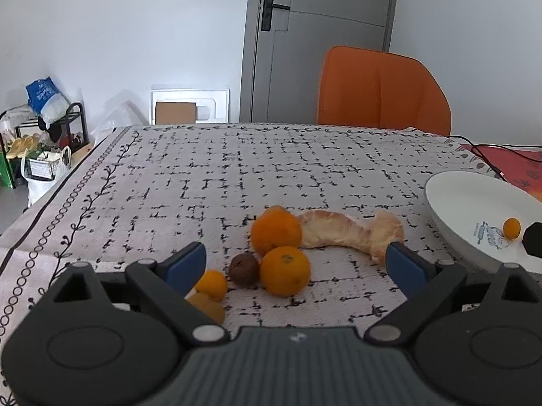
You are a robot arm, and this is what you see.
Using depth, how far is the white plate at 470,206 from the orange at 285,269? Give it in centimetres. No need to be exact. 27 centimetres
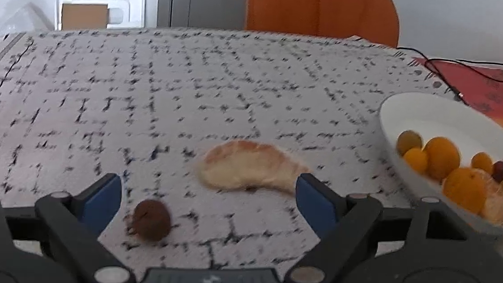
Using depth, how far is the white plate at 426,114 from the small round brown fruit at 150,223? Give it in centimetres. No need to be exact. 30 centimetres
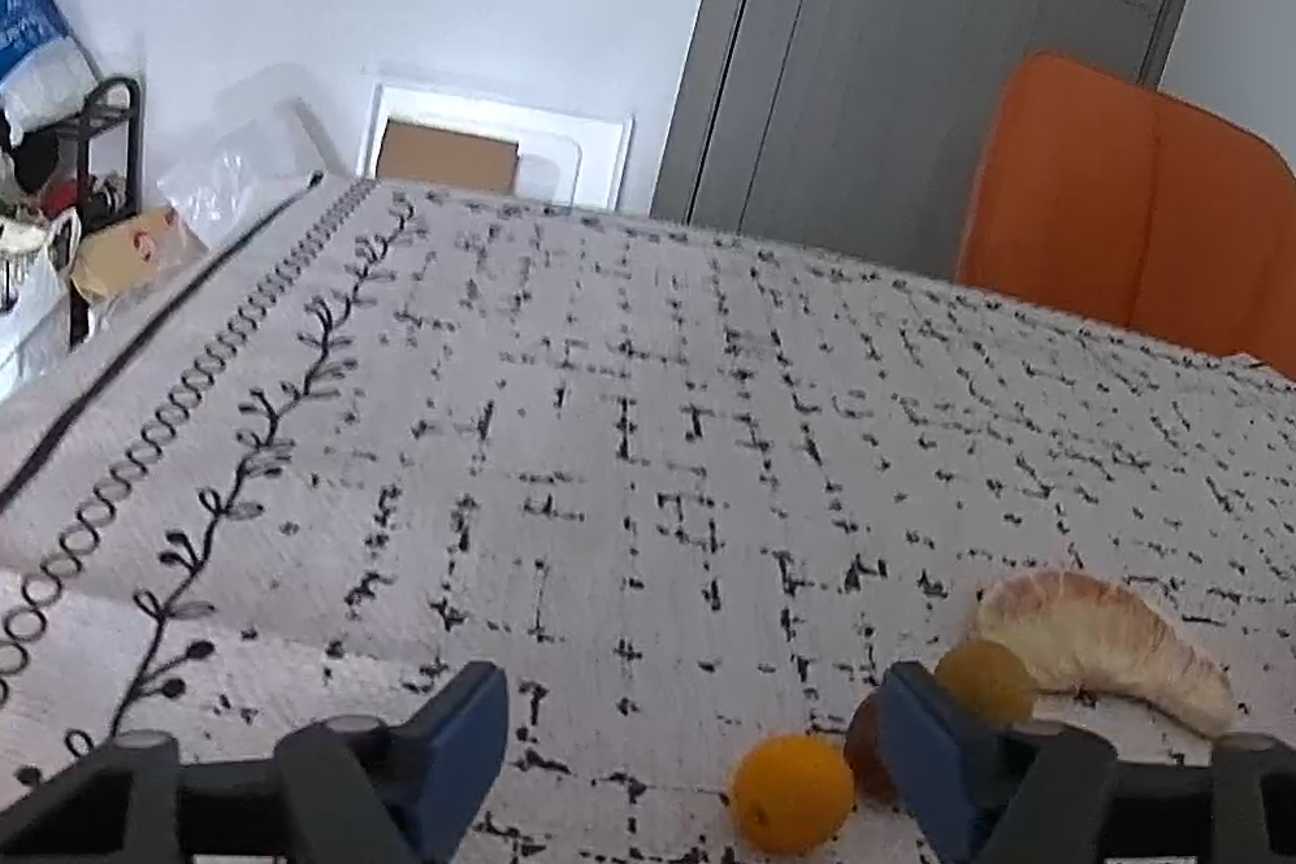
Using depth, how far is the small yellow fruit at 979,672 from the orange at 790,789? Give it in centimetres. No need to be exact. 6 centimetres
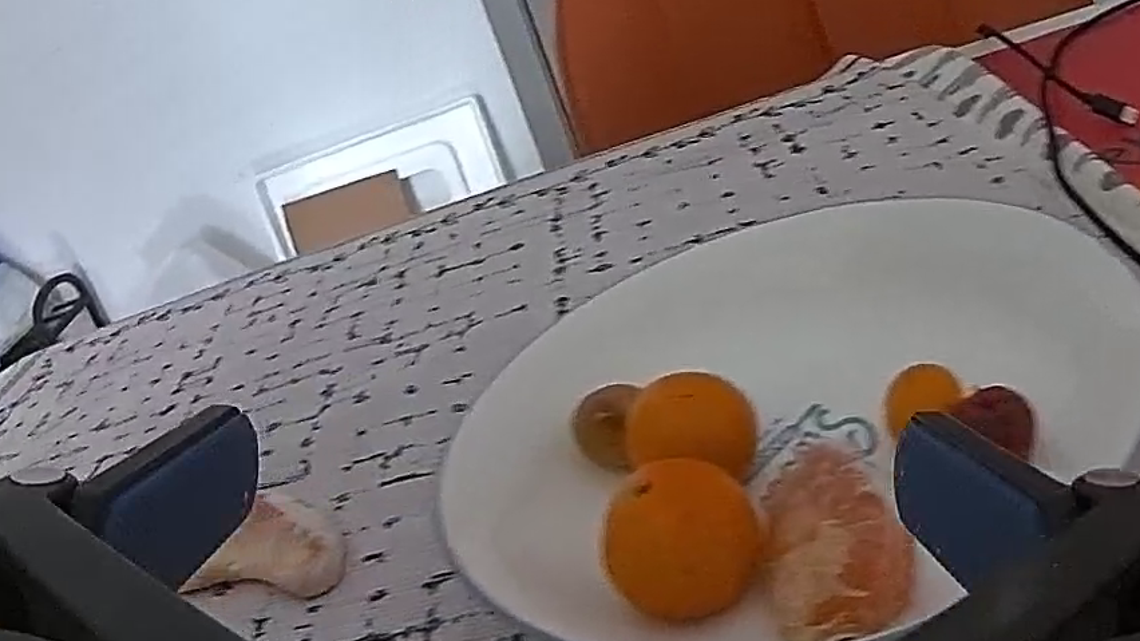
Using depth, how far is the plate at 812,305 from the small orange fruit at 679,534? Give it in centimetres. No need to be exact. 13 centimetres
